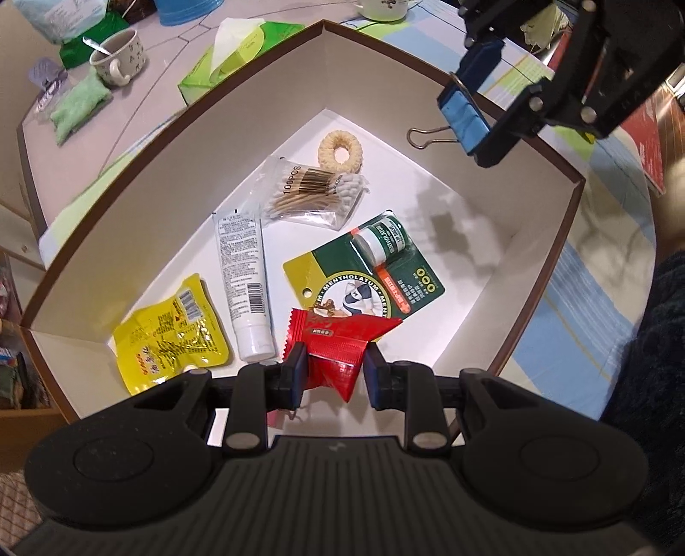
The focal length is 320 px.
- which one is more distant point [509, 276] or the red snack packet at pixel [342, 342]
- Point [509, 276].
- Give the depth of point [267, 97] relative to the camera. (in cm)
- 23.2 cm.
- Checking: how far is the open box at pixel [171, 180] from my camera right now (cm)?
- 20.8 cm.
